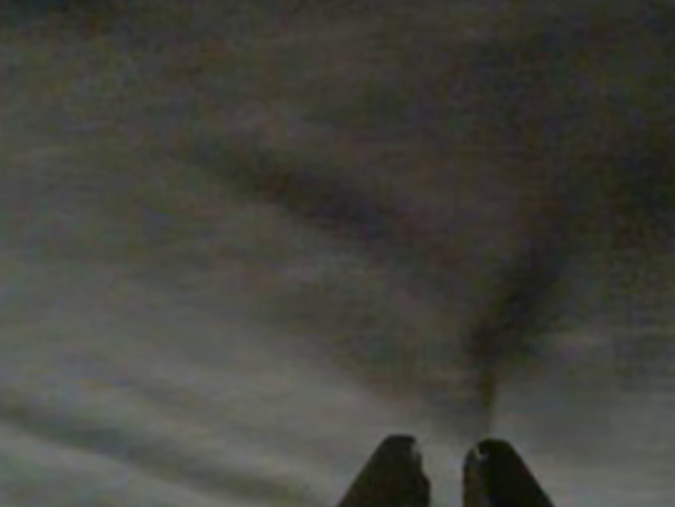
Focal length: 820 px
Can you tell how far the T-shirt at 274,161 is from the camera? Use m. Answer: 0.101 metres, roughly.
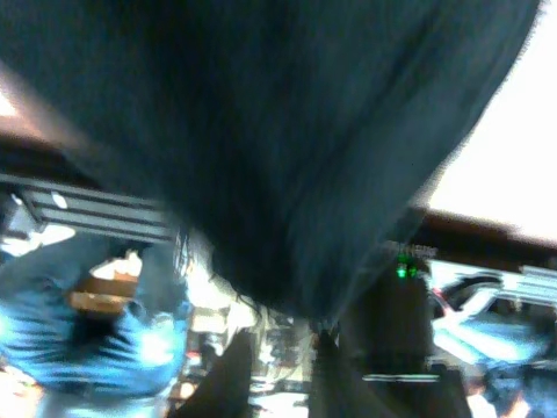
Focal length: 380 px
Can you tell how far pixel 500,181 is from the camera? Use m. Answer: 0.211 metres, roughly.
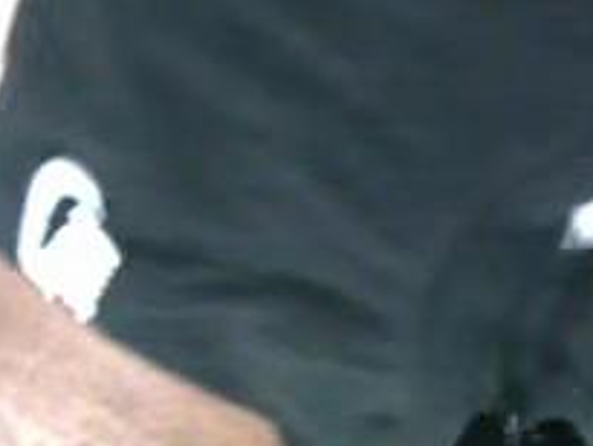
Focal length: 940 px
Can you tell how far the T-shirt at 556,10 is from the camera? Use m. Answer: 0.172 metres, roughly.
